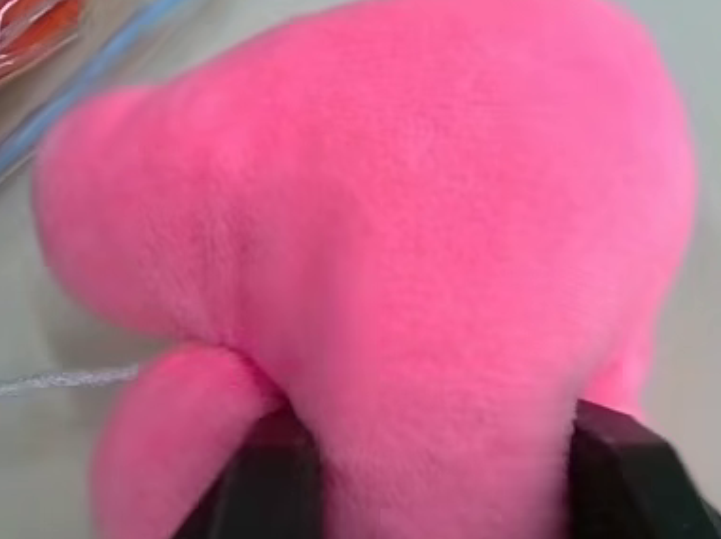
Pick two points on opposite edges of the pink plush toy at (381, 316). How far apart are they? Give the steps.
Real size: about 8.1 cm
Endpoints: (40, 233), (641, 380)
Apparent size = sqrt((641 - 40)^2 + (380 - 233)^2) = 619 px
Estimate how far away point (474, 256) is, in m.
0.078
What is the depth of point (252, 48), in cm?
9.6
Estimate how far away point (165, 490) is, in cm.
8.8
